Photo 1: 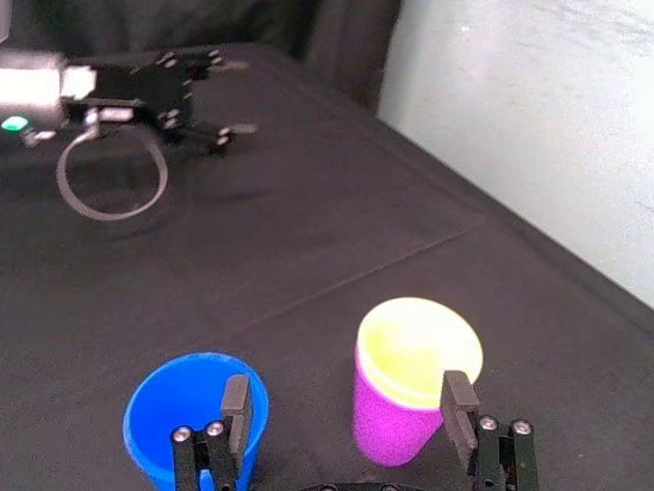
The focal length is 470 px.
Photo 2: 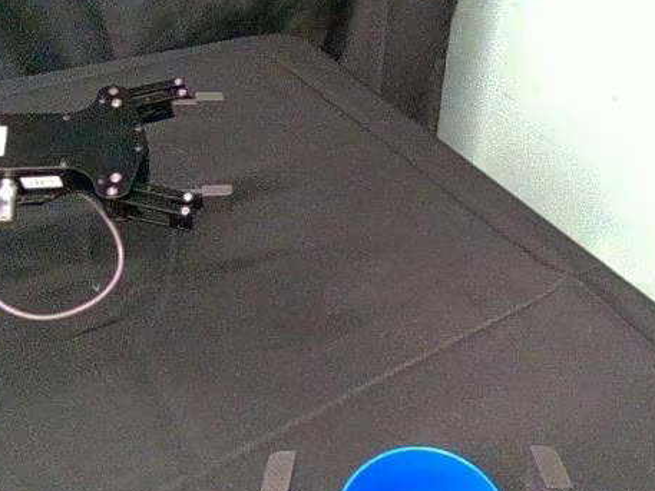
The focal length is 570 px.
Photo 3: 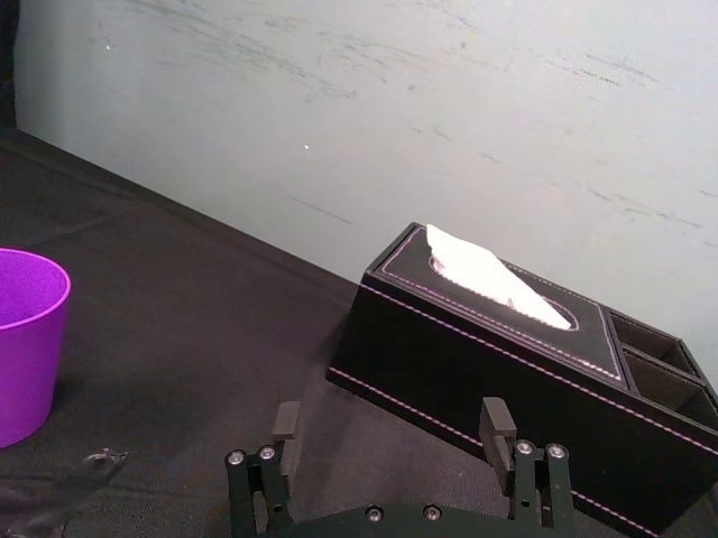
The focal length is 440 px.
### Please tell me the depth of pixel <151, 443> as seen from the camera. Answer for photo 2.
13.2 in.

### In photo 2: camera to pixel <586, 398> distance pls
13.6 in.

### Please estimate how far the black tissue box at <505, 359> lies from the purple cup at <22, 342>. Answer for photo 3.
9.6 in.

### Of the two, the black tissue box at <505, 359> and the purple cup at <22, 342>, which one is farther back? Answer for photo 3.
The black tissue box.

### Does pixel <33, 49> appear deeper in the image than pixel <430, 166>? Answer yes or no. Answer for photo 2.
Yes.

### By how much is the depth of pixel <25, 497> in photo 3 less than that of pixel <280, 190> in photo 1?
12.0 in.

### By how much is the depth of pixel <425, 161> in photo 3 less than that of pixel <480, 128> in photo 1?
8.2 in.

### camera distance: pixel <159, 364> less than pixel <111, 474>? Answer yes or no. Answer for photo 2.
No.

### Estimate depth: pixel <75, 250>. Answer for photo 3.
14.2 in.

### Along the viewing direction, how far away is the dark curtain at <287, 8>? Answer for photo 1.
32.4 in.

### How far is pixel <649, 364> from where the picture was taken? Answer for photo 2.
14.3 in.

